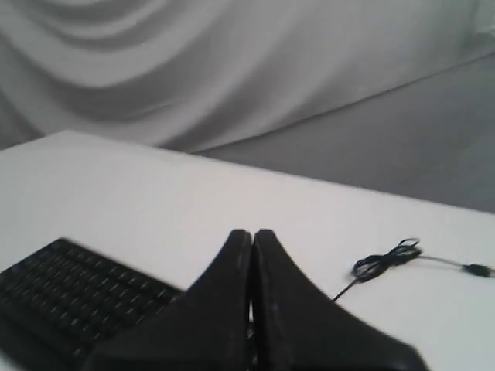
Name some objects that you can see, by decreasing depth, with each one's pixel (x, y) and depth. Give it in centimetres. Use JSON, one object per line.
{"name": "black USB cable", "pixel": [372, 267], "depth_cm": 48.2}
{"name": "black keyboard", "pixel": [65, 298], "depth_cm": 43.2}

